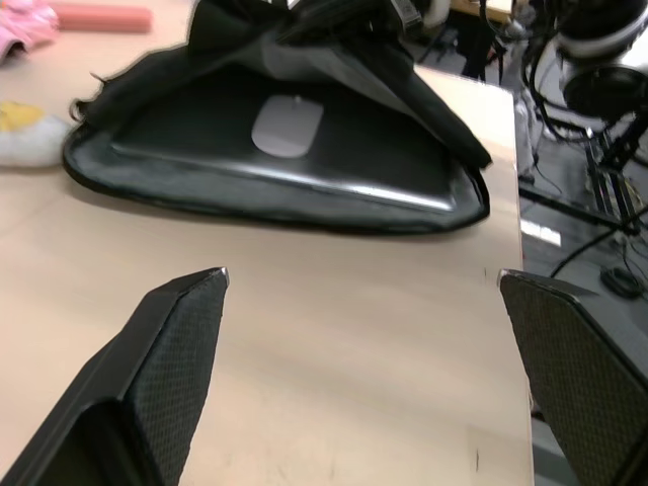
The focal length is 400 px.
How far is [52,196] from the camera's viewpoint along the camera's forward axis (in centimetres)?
31.9

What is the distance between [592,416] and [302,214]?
267 millimetres

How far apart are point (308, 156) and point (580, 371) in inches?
12.26

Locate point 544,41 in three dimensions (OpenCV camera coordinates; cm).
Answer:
(20.2, -18.5, 36.3)

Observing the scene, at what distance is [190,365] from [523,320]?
7.3 centimetres

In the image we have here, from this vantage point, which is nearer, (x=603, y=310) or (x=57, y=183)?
(x=603, y=310)

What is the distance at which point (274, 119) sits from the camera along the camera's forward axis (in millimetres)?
378

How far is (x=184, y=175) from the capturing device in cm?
33.0

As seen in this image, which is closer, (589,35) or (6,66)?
(589,35)

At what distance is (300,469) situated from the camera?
0.20 m

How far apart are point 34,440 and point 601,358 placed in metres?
0.09

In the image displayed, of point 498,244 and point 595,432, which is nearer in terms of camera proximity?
point 595,432

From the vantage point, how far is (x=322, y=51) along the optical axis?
12.76 inches

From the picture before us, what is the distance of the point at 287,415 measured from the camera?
211 millimetres

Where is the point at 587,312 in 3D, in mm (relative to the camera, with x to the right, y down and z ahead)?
(47, 13, 70)

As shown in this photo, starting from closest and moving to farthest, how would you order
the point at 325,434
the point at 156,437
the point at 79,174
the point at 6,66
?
the point at 156,437, the point at 325,434, the point at 79,174, the point at 6,66

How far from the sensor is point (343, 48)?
32.0cm

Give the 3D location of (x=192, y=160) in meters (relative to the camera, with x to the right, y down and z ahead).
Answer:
(-0.113, -0.069, 0.340)

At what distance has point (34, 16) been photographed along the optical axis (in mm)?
505

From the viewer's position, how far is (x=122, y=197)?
31.5 cm

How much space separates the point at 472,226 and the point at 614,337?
31.1 cm

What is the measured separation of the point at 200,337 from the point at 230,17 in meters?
0.30

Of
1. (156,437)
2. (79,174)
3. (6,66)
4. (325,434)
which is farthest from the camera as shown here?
(6,66)
